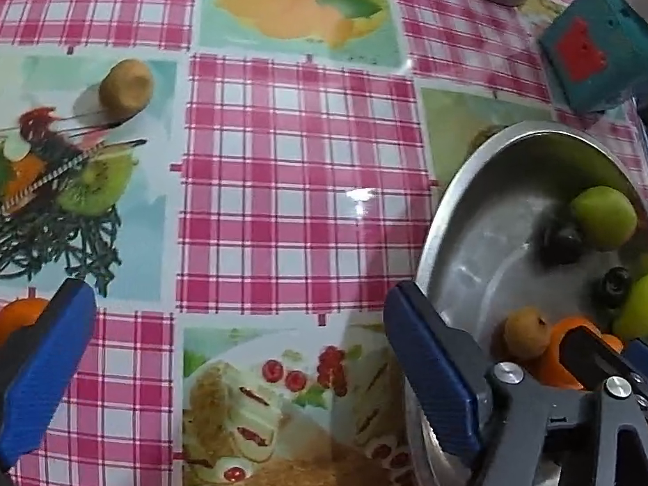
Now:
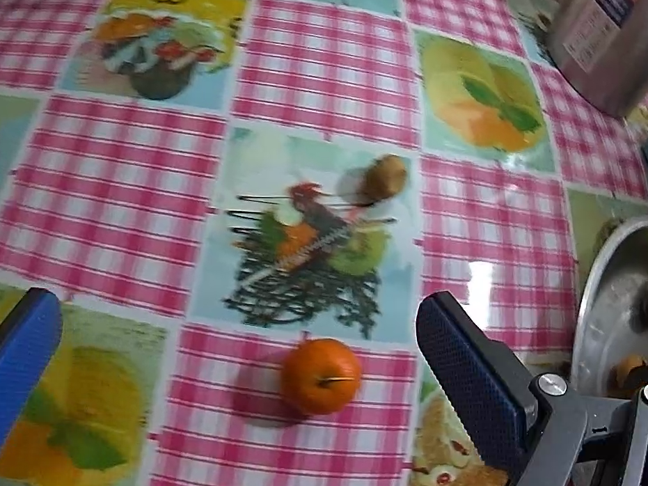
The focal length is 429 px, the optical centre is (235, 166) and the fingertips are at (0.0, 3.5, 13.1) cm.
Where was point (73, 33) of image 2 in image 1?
out of view
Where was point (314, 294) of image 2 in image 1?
[40, 242]
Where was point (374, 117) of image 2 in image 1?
[133, 18]
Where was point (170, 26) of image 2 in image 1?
out of view
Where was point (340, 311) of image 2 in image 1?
[70, 261]
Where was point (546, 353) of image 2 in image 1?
[382, 310]
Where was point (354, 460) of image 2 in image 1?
[105, 445]
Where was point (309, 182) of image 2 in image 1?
[42, 106]
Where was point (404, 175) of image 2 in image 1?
[147, 82]
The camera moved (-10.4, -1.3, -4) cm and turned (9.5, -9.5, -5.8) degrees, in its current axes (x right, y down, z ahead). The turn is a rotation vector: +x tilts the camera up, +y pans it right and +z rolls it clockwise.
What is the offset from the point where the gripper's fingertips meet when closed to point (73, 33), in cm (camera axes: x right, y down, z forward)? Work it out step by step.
Match in image 1: out of view, so can't triangulate
Depth ≈ 30.9 cm
Right of the camera ≈ -12.8 cm
Down from the camera ≈ -10.4 cm
From the fingertips = (right, down, depth) - fingertips = (-12.8, -10.4, 30.9) - (0.0, 3.5, 13.1) = (-12.8, -13.9, 17.8) cm
Between the fingers? no
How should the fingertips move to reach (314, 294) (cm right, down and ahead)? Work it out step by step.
Match in image 1: (40, 242)
Lens distortion: too large to triangulate
Depth ≈ 21.9 cm
Right of the camera ≈ 4.2 cm
Down from the camera ≈ 6.9 cm
From the fingertips = (right, down, depth) - fingertips = (4.2, 6.9, 21.9) - (0.0, 3.5, 13.1) = (4.2, 3.4, 8.8) cm
Between the fingers? no
